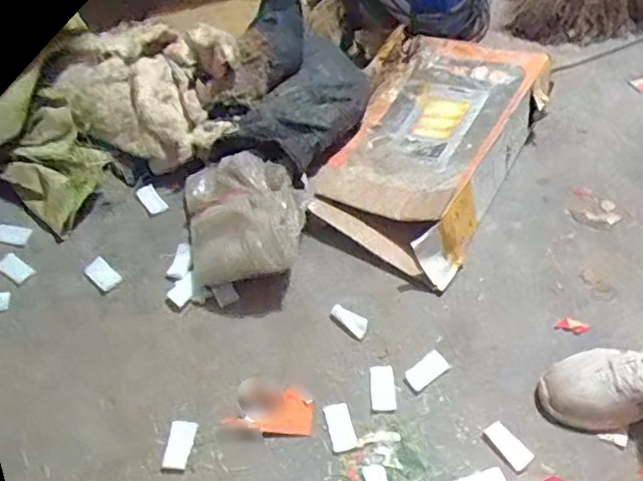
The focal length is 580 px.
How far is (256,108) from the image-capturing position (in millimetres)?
1167

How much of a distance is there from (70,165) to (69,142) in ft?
0.138

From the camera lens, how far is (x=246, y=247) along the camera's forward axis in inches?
36.88

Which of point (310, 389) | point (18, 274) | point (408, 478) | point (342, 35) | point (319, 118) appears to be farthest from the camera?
point (342, 35)

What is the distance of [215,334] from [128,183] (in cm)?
35.5

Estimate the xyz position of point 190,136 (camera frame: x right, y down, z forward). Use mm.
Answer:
(-249, -198, 1102)

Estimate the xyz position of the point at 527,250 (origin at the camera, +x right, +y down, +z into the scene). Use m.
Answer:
(0.372, 0.017, 1.049)

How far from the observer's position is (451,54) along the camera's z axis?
1232 mm

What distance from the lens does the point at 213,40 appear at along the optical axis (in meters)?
1.075

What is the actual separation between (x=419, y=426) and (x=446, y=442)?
0.043 meters

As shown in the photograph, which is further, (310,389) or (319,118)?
(319,118)

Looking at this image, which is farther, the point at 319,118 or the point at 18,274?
the point at 319,118

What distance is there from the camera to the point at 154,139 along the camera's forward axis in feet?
3.583

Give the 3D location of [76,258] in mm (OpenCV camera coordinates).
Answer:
(-435, 32, 1033)

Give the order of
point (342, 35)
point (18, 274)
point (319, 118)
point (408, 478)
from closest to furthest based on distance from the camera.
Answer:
1. point (408, 478)
2. point (18, 274)
3. point (319, 118)
4. point (342, 35)

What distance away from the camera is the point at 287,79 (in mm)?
1189

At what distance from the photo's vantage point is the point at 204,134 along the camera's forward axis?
1103 millimetres

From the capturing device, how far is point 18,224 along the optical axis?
105.3cm

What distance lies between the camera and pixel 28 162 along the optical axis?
1048 mm

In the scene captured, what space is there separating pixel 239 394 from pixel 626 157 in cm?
91.7

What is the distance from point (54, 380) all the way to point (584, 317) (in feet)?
2.782

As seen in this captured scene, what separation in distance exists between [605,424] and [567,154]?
594 millimetres
